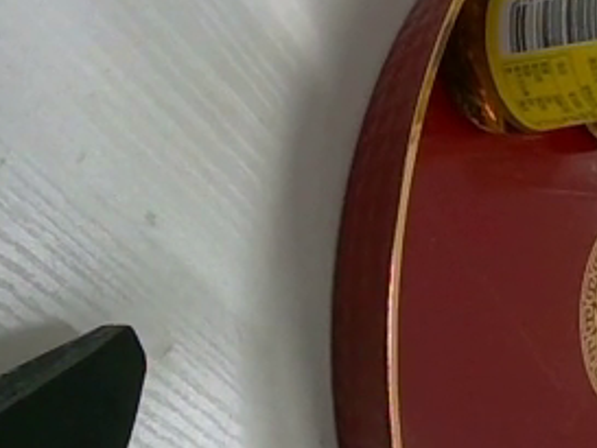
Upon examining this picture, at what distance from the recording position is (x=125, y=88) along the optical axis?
0.551ft

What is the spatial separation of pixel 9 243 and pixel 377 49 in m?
0.10

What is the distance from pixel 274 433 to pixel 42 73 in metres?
0.09

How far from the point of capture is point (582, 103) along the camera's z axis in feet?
0.67

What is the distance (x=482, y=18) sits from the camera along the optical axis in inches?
8.27

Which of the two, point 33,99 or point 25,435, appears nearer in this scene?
point 25,435

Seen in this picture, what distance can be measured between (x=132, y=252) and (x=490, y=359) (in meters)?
0.11

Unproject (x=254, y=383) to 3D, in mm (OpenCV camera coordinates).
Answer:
(-9, 34, 185)

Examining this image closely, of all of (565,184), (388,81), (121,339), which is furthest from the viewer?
(565,184)

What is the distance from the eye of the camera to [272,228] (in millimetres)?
190

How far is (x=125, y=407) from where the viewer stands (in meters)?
0.15

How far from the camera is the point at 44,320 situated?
0.512 feet

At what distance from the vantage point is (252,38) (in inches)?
7.42

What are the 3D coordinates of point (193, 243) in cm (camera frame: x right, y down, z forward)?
(-2.1, 0.4, 17.7)

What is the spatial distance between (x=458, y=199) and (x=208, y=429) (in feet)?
0.31

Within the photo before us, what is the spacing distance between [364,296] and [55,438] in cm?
7.9

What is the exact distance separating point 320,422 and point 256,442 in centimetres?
1.9

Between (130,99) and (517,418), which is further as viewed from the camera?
(517,418)

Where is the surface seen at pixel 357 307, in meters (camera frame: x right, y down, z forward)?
(0.013, 0.018, 0.189)

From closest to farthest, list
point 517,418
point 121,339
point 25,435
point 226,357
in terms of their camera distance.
point 25,435, point 121,339, point 226,357, point 517,418

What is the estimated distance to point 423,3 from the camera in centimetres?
21.3

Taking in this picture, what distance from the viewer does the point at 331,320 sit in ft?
0.66

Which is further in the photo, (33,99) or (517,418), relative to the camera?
(517,418)
